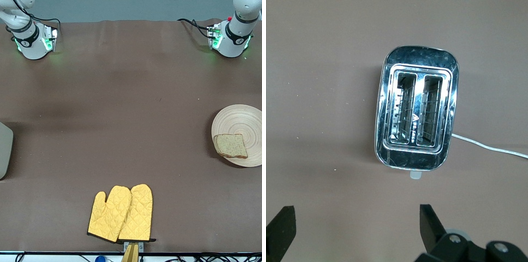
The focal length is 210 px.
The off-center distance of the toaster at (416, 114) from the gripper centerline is 103 millimeters right.
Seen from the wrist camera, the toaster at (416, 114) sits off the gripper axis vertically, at 63 millimeters up.
